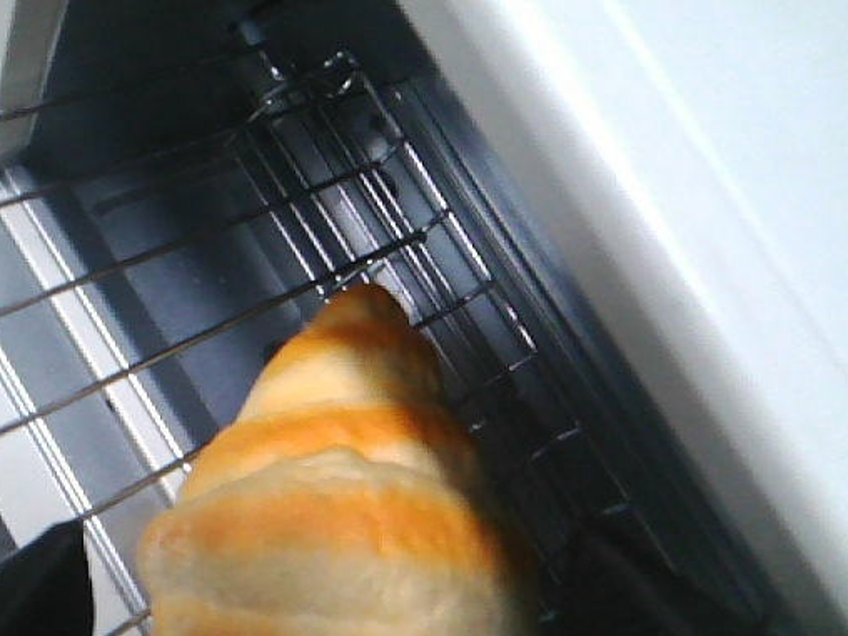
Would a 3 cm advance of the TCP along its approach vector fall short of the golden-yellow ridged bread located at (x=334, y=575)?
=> no
